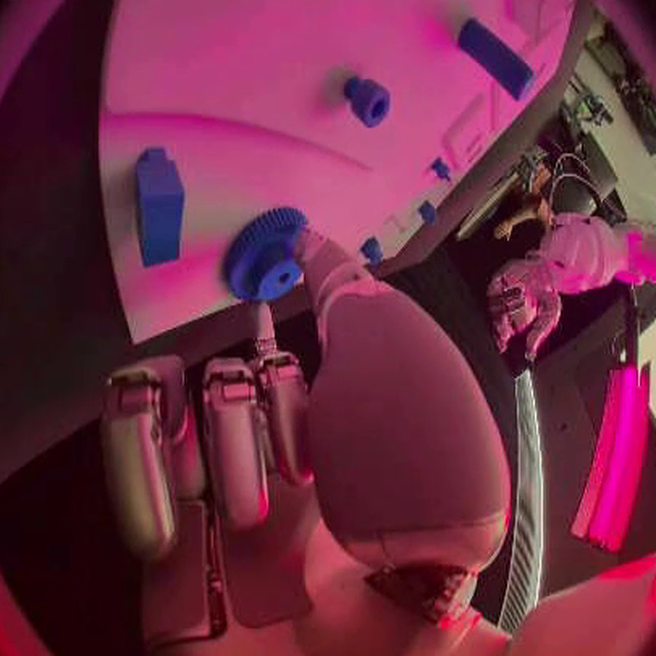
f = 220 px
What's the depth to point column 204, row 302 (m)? 0.130 m
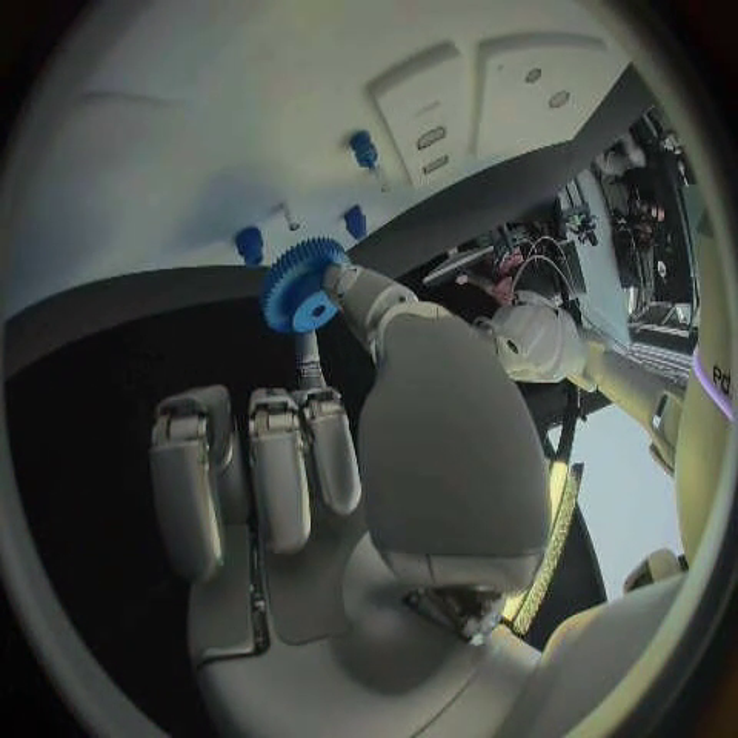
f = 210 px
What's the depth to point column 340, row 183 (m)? 0.142 m
